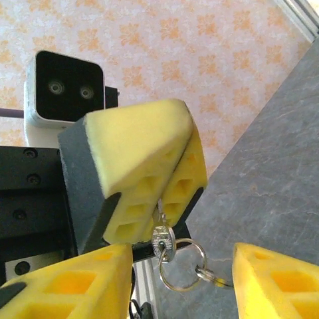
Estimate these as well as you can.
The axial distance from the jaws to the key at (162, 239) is 22 mm.
